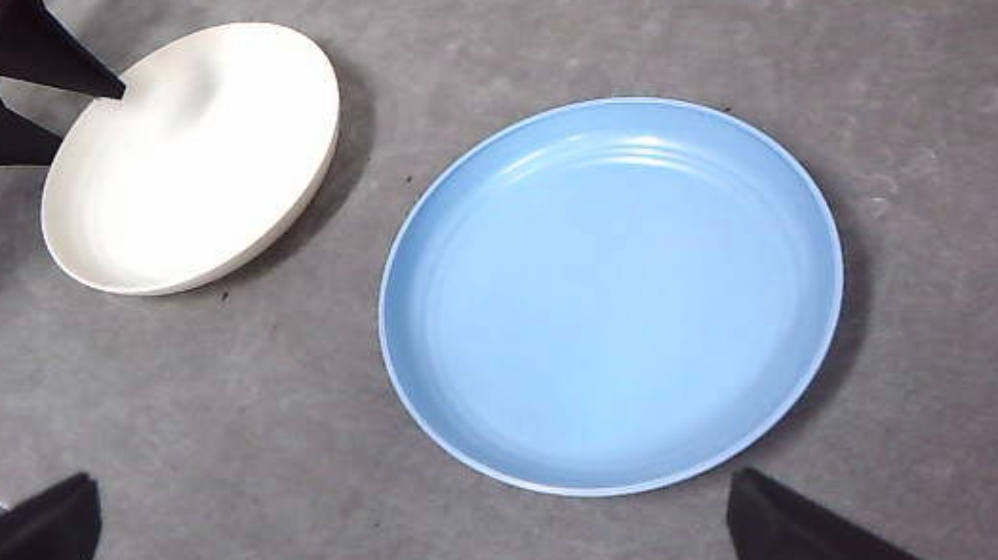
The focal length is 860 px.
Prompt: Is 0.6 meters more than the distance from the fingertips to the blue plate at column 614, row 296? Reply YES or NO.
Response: YES

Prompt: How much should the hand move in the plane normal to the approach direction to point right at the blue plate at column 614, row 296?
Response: right by 0.091 meters, down by 0.070 meters

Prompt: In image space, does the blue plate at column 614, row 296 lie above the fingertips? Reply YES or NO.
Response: YES

